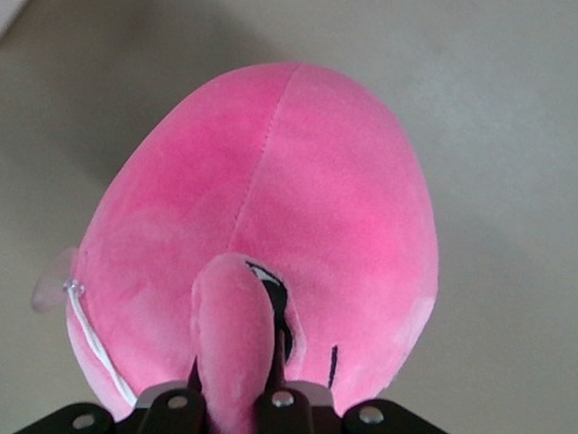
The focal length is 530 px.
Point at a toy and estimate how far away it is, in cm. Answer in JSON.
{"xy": [272, 203], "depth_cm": 18.5}
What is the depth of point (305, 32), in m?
0.480
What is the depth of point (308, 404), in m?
0.117
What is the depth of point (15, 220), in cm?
55.2
